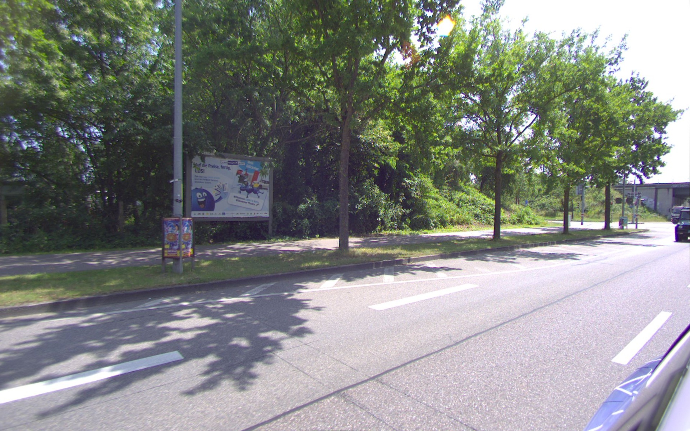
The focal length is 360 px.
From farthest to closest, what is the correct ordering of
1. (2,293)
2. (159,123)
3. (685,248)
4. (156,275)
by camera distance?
(685,248), (159,123), (156,275), (2,293)

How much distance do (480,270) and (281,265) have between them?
16.7ft

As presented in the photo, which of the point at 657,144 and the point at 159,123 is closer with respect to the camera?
the point at 159,123

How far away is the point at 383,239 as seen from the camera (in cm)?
1634

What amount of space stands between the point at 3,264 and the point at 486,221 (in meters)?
28.2

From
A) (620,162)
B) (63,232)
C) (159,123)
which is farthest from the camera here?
(620,162)

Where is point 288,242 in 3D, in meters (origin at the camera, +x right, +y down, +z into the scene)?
(-2.06, 1.19, 14.26)

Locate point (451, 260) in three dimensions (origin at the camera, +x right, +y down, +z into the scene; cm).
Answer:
(346, 148, 1117)

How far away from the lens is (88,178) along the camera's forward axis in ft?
59.7

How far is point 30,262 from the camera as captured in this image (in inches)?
339

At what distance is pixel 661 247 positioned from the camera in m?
16.1

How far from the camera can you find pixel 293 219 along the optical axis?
1716 centimetres

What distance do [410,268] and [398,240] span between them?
22.4ft

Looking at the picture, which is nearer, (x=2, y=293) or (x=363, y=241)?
(x=2, y=293)

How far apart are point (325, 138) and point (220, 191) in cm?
1040

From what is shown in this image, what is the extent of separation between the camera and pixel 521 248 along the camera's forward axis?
15.2m

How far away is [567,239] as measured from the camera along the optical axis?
64.2ft

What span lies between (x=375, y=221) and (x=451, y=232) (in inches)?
196

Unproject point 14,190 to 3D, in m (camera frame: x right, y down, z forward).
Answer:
(-17.64, -1.08, 19.35)

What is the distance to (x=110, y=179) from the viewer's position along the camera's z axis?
15205 mm

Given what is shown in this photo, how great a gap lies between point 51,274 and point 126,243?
545 centimetres

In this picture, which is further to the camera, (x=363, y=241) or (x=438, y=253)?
(x=363, y=241)

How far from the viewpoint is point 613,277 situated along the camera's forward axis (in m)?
8.32
